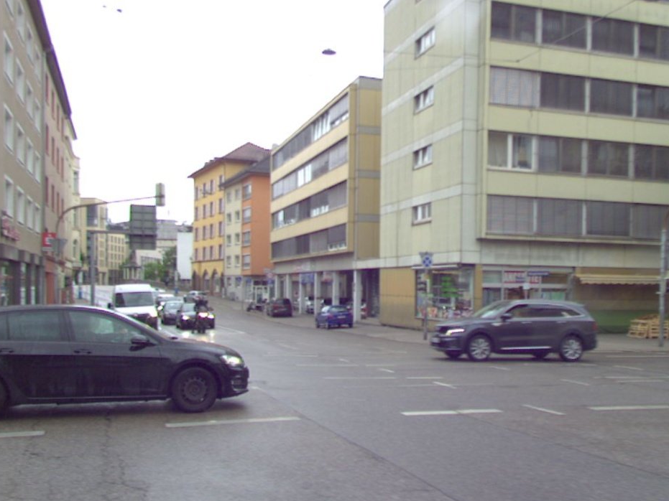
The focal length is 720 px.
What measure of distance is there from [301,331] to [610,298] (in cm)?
2313

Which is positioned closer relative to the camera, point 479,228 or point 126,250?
point 479,228

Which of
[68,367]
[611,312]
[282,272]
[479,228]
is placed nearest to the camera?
[68,367]

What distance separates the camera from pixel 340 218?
169 feet

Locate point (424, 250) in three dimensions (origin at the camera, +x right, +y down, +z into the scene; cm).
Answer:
(480, 2, 3818)

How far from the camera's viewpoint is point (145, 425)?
363 inches

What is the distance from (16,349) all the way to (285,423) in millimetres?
3491

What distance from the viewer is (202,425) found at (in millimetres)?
9373

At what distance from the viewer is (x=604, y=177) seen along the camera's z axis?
119 feet

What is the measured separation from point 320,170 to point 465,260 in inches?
1020

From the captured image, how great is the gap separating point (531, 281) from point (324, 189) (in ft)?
95.9

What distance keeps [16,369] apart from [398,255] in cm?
3372

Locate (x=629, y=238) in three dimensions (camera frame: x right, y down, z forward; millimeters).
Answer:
(15058, -579, 36314)

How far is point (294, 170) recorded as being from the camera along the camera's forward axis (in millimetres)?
65121

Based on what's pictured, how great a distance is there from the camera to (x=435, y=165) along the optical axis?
37080 mm

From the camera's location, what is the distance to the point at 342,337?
4286 cm

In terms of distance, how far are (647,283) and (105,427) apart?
3343 cm

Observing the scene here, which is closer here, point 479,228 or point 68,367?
point 68,367

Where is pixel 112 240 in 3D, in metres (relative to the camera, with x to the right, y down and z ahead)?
(-18.51, -0.75, 60.62)

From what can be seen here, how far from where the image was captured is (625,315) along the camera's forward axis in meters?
36.6

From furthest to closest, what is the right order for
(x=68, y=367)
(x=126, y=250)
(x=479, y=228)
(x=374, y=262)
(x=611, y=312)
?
(x=126, y=250)
(x=374, y=262)
(x=611, y=312)
(x=479, y=228)
(x=68, y=367)

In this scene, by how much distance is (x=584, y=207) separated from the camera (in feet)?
117

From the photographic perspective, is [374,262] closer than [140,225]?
Yes
